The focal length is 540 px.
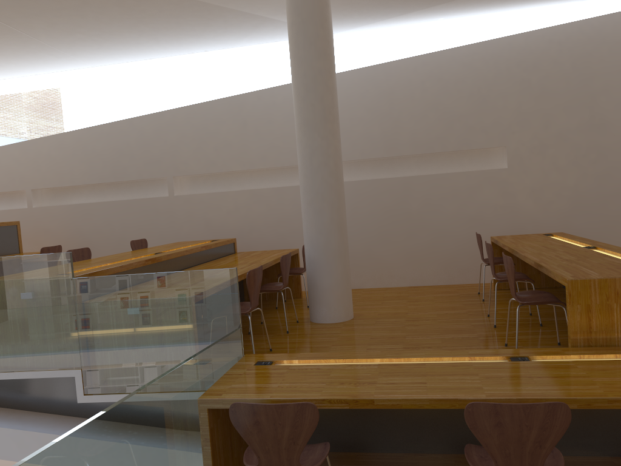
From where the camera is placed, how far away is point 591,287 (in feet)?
9.73

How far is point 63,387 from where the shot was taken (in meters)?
3.79

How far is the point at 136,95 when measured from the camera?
7.45 metres

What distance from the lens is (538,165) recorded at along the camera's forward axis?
639 cm

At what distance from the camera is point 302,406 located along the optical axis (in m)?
2.22

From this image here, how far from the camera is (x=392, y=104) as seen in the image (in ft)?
21.9

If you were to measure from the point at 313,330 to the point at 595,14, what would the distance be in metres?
4.97

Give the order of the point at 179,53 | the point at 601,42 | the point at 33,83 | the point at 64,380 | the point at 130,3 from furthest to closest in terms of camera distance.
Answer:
the point at 33,83 → the point at 179,53 → the point at 601,42 → the point at 130,3 → the point at 64,380

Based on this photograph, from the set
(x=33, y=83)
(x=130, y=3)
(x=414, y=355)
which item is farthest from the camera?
(x=33, y=83)

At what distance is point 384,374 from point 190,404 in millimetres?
995

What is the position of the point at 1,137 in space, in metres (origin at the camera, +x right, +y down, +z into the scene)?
(-4.54, -1.40, 7.91)

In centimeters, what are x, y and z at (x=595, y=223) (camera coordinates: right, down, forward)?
(335, -11, 631)

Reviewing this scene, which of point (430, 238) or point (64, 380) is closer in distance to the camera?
point (64, 380)

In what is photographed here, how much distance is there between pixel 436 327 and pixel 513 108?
3198 millimetres

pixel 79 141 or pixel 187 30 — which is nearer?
pixel 187 30

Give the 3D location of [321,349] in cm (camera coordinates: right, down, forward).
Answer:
(9, 91, 419)

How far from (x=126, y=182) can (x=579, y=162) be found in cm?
594

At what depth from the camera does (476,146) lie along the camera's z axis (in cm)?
652

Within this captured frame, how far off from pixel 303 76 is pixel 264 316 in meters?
2.44

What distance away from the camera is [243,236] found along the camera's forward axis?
282 inches

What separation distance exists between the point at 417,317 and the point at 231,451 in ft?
8.53

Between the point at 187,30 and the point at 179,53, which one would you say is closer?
the point at 187,30

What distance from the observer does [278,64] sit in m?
7.04
